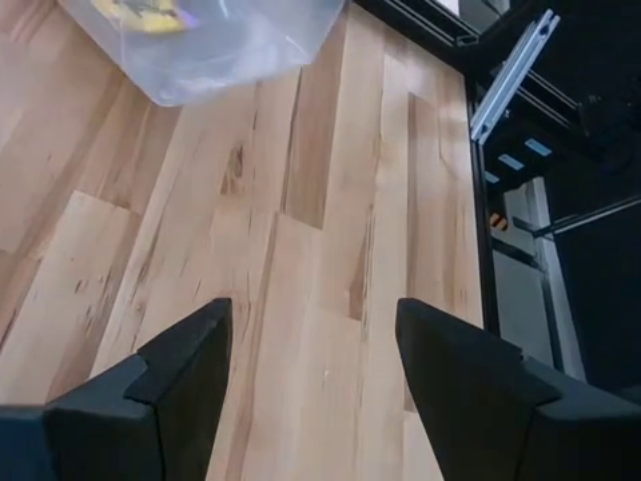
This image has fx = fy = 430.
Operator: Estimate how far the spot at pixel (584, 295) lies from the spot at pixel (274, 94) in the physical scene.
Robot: roughly 213.6 cm
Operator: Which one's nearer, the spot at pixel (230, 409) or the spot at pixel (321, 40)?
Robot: the spot at pixel (230, 409)
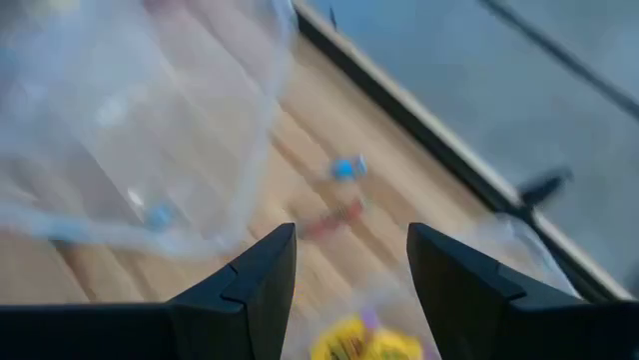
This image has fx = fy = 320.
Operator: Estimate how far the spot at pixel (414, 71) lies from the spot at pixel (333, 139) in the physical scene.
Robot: roughly 121.0 cm
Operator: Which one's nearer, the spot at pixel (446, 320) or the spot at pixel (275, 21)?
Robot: the spot at pixel (446, 320)
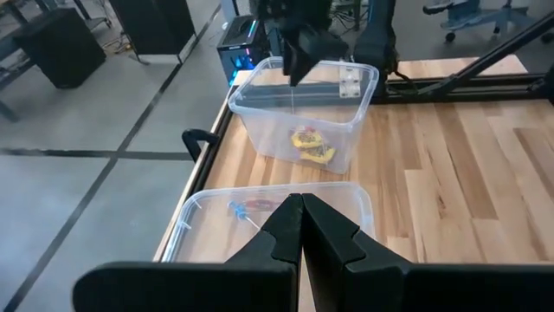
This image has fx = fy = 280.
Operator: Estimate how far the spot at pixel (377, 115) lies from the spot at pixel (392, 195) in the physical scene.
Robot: roughly 22.3 cm
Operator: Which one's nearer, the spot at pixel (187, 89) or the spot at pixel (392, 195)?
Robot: the spot at pixel (392, 195)
